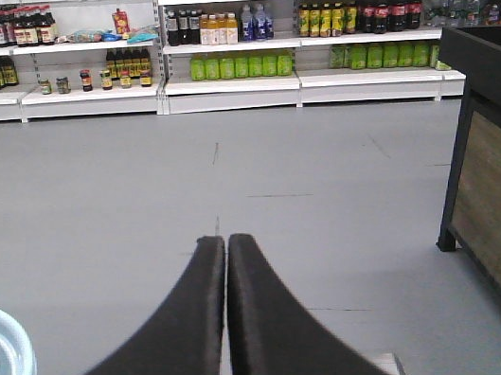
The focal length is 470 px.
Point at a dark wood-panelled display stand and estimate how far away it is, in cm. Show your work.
Pixel: (484, 210)
Endpoints: (481, 27), (481, 265)
Apparent size = 265 − 27 = 238 px
Real size ≈ 69.1 cm
Distance = focal length × real size ÷ apparent size = 470 × 69.1 ÷ 238 = 136.5 cm
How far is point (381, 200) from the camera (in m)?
1.974
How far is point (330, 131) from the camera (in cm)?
271.1
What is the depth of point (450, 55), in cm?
134.4
